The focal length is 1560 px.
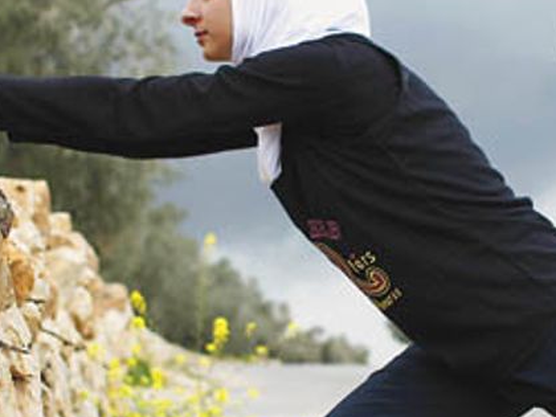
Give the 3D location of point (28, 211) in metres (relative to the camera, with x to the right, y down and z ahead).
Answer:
(-1.00, 0.01, 6.32)

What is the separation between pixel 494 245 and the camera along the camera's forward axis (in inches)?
131

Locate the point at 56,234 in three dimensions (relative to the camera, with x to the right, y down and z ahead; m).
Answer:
(-1.05, 0.12, 7.49)

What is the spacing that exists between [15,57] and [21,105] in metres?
26.2

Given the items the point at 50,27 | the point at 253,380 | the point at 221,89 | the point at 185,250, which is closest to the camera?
the point at 221,89

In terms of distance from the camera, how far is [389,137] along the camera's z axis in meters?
3.35

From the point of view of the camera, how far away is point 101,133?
3357 mm

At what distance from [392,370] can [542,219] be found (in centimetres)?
51

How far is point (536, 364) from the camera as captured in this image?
11.0ft

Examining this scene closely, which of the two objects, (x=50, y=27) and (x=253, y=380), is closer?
(x=253, y=380)

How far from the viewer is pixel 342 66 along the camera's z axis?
3271mm

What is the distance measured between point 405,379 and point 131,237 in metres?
25.8

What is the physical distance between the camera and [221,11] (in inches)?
136

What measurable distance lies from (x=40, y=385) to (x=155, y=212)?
93.0 ft

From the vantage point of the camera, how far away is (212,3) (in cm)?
348

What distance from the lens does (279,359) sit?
40.1 meters

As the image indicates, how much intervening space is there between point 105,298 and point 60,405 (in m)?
6.23

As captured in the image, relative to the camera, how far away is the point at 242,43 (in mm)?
3448

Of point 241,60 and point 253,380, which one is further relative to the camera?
point 253,380

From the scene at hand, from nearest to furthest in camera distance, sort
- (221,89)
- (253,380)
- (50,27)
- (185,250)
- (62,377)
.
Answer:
(221,89) → (62,377) → (253,380) → (50,27) → (185,250)

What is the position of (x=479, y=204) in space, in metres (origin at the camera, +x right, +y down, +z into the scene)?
(0.44, -0.01, 3.37)

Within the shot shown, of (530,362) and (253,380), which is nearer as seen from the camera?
(530,362)

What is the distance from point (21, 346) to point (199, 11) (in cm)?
113
